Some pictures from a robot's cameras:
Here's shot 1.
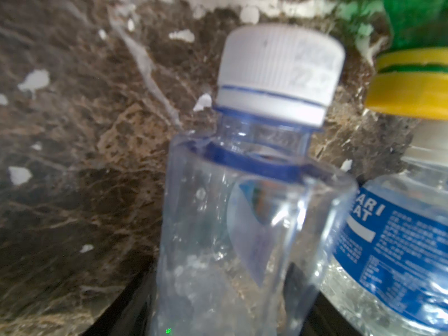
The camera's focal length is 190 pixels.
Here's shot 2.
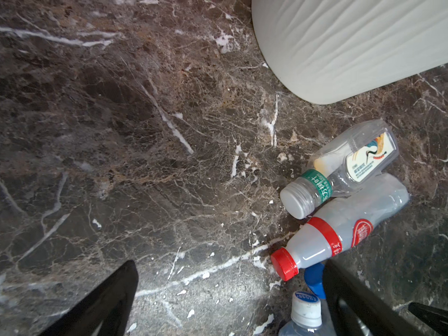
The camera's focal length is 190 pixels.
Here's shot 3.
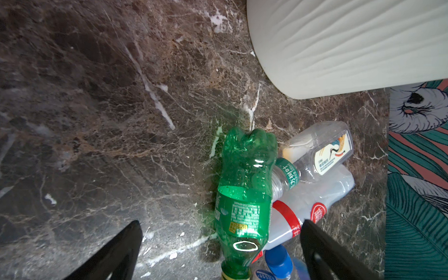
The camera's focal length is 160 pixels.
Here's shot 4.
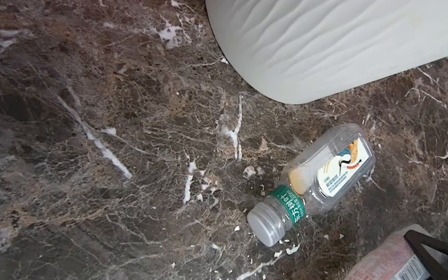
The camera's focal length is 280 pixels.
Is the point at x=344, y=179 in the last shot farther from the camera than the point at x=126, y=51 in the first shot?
yes
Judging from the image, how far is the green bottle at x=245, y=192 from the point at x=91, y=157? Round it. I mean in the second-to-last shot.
14 centimetres
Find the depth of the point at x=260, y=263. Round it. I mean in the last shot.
30 centimetres
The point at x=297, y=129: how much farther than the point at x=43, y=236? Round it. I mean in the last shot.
13 centimetres
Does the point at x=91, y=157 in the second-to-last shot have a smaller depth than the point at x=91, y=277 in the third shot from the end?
yes
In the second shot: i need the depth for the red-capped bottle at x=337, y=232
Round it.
22 centimetres
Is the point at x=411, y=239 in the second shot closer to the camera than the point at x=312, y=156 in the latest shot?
no
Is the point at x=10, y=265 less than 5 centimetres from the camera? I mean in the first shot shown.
no
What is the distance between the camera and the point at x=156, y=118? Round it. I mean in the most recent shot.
28 centimetres
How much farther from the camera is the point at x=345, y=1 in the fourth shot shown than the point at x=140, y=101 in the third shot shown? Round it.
3 centimetres
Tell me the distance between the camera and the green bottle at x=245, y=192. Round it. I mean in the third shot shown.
16 centimetres
